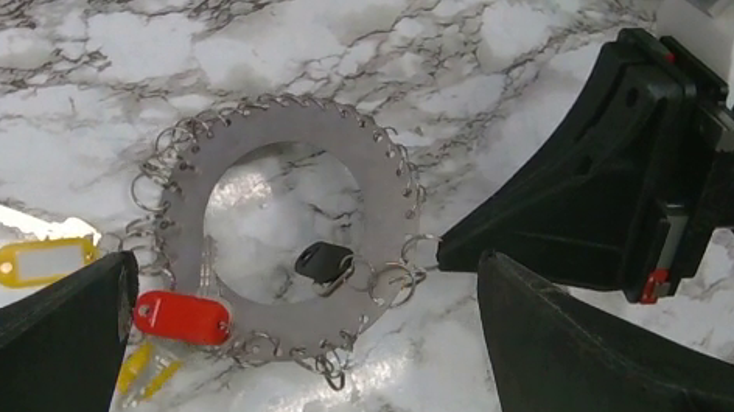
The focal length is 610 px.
After the wrist spins the camera 360 degrees about its viewing axis, where does the yellow key located at (x=44, y=261) appear, right or left?
=> left
Moving sideways, through which edge could the red key located at (x=182, y=316) leave the frame only after the longer trip: right or left?
=> right
Facing the same way as the lens, would the yellow key located at (x=44, y=261) be off to your right or left?
=> left
If the black key located at (x=324, y=265) were moved to the other side of the red key located at (x=182, y=316), which way would it travel in the picture, right or left?
=> left
